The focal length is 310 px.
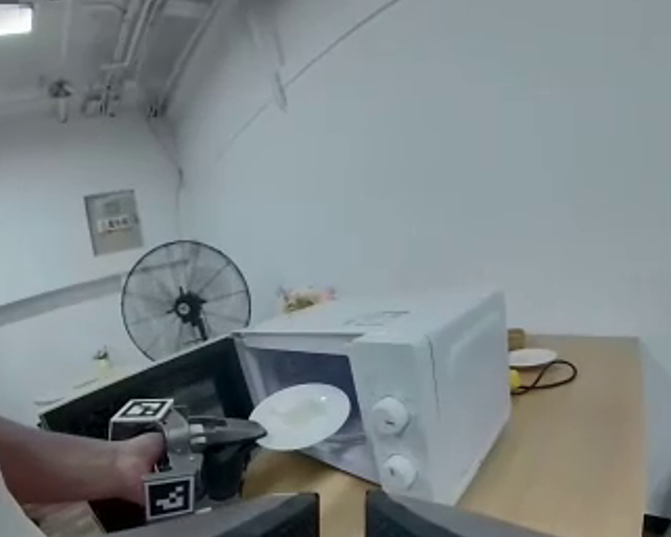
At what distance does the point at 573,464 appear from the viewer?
322 millimetres

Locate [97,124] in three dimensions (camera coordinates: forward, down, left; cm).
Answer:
(250.5, -141.3, 215.4)

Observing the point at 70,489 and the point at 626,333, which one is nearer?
the point at 70,489

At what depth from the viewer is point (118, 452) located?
258 millimetres

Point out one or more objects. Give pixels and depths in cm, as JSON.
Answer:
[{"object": "standing fan", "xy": [182, 297], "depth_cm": 173.6}, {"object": "microwave", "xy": [383, 379], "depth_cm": 30.1}]

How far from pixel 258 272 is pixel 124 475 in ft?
6.163

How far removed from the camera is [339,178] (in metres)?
1.476

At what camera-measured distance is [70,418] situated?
372 millimetres

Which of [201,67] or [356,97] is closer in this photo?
[356,97]

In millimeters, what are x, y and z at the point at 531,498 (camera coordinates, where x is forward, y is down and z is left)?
(289, 278, -251)

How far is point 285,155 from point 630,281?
1.628m

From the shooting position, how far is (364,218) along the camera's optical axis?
1.399 m

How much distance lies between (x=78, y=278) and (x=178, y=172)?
131.5 centimetres

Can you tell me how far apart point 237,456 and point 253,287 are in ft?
6.114

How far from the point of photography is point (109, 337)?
7.659 feet

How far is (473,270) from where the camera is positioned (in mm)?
1069

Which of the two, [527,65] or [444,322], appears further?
[527,65]

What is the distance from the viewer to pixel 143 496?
0.758ft
